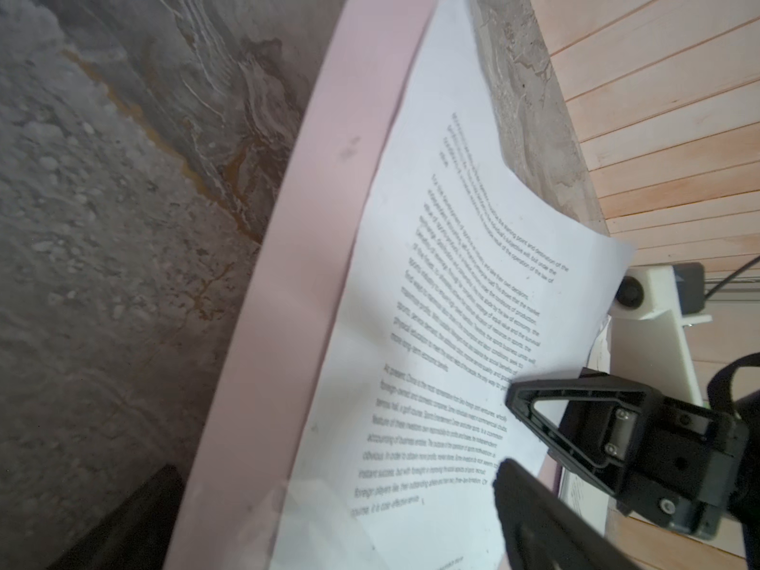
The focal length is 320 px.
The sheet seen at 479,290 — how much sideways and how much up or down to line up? Right: 76 millimetres, up: 15 millimetres.
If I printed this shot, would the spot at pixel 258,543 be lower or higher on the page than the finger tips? Lower.
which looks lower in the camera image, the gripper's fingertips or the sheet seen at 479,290 The gripper's fingertips.
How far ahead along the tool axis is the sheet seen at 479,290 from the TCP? 90 millimetres.
